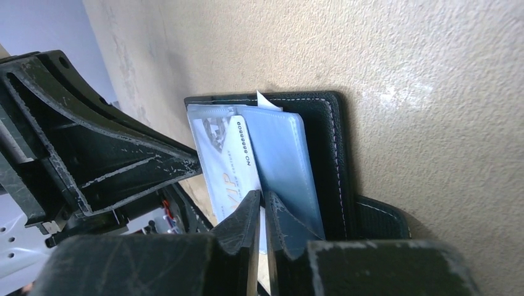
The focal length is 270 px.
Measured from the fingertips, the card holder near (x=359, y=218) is 6 centimetres away.
